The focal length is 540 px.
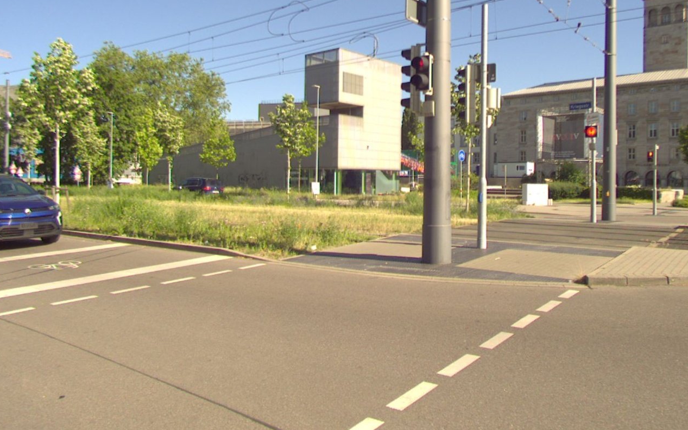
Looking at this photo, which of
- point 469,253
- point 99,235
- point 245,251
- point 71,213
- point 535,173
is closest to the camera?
point 469,253

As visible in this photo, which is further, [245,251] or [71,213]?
[71,213]

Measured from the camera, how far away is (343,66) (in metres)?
49.5

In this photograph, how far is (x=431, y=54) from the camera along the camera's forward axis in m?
8.34

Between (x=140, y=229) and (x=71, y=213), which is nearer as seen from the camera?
(x=140, y=229)

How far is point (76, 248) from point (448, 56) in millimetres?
8769

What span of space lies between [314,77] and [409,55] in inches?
1725

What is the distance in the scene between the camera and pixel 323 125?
50.6 metres

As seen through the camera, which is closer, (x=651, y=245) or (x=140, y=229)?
(x=651, y=245)

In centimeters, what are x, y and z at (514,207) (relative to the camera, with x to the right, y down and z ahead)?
(671, -30, 2104)

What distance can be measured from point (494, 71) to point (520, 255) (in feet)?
11.0

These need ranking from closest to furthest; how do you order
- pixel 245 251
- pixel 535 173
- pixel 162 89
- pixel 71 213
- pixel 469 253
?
pixel 469 253 → pixel 245 251 → pixel 71 213 → pixel 535 173 → pixel 162 89

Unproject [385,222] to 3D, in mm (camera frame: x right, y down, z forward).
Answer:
(1267, 197, 16432)

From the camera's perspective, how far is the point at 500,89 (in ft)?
33.0

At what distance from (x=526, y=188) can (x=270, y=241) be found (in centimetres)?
2707

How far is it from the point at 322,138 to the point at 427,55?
37619 mm

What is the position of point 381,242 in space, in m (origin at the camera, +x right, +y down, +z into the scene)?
(0.81, 0.56, 11.58)

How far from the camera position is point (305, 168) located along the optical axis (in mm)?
52497

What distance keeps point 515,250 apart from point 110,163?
198 feet

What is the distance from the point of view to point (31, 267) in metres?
9.47

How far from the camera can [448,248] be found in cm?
849

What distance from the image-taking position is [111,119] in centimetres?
7124

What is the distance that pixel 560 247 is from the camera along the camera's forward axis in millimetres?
10043
